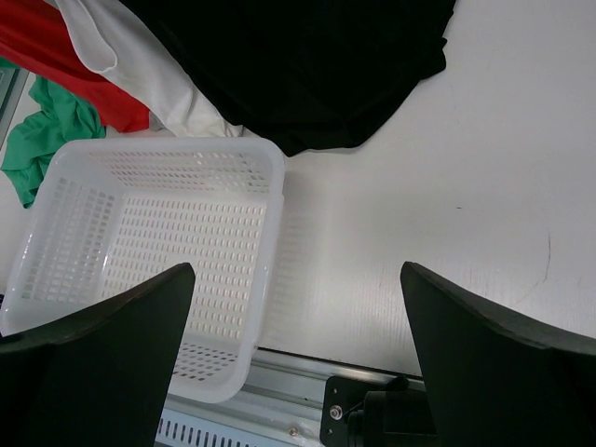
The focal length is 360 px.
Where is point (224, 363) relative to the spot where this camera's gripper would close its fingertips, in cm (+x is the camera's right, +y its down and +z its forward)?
(-7.9, 12.8, 24.1)

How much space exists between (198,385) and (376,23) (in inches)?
18.80

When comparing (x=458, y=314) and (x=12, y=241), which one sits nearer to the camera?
(x=458, y=314)

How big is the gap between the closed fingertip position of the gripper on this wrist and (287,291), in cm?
29.3

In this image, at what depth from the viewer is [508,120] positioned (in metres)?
0.402

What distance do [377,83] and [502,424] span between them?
17.23 inches

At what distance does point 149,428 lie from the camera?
0.355ft

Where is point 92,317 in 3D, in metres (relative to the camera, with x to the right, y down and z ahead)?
(-0.051, 0.022, 0.090)

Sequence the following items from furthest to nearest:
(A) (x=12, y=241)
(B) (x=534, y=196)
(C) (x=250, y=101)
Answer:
(A) (x=12, y=241) > (C) (x=250, y=101) > (B) (x=534, y=196)

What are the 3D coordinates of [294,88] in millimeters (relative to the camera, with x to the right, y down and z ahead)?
(-6, -180, 468)

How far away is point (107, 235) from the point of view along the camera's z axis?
537 mm

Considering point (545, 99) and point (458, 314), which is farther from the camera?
point (545, 99)

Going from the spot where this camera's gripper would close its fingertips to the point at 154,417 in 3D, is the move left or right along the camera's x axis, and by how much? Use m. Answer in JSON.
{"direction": "left", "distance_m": 0.044}

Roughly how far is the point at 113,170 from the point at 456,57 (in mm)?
481

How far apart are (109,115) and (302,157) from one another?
301mm

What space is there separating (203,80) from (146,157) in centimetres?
12.1

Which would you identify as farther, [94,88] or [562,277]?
[94,88]

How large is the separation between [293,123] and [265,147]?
110 millimetres

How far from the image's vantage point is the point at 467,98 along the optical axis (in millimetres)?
425

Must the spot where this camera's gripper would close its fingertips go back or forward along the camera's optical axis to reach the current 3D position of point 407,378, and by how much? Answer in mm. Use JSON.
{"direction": "forward", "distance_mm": 219}

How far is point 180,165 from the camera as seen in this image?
45.3 cm

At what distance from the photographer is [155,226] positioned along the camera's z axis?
0.524m

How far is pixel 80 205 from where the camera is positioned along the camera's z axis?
1.659ft

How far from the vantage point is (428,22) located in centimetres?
44.5

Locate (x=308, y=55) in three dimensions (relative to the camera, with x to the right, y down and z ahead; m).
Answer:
(0.013, -0.230, 0.480)

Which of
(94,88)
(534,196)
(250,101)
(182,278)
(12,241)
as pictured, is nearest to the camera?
(182,278)

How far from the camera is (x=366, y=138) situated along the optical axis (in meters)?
0.445
